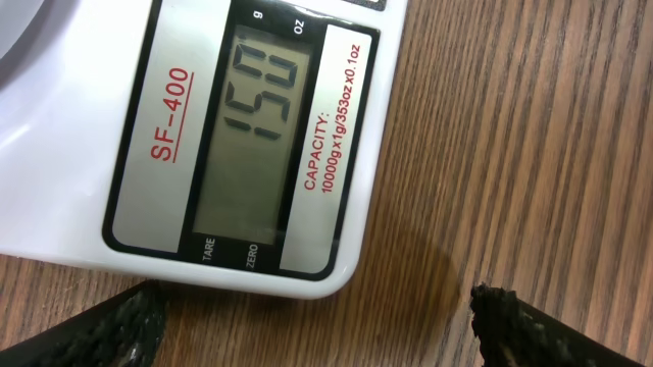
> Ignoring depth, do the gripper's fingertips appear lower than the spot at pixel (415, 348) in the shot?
No.
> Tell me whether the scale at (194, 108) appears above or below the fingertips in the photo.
Above.
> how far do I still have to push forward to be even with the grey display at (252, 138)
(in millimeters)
Roughly 8 mm.
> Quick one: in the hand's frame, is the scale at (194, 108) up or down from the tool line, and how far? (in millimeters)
54 mm up.
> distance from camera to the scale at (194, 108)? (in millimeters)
Roughly 79 mm.
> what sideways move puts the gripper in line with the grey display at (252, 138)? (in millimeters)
18 mm to the left.
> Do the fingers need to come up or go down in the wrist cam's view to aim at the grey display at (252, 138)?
Up.
